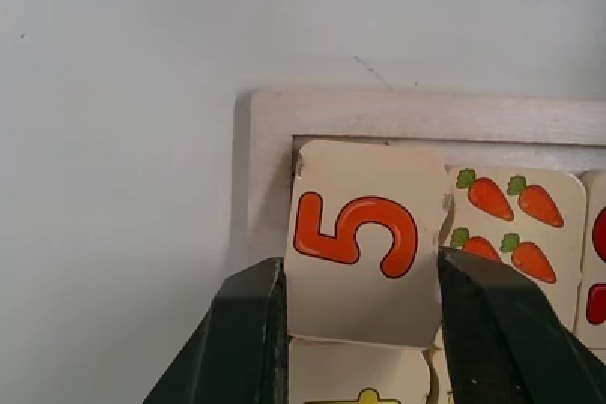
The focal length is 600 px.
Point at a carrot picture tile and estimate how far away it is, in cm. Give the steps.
Position in the image: (504, 226)
Edges: (447, 242), (580, 250)
Size in pixels = √((580 − 447)² + (250 − 242)²) = 133 px
Actual size ≈ 2.6 cm
Distance = focal length × actual size ÷ size in pixels = 600 × 2.6 ÷ 133 = 11.7 cm
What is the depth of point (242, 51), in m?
0.111
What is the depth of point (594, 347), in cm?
11.7
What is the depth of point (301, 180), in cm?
10.3
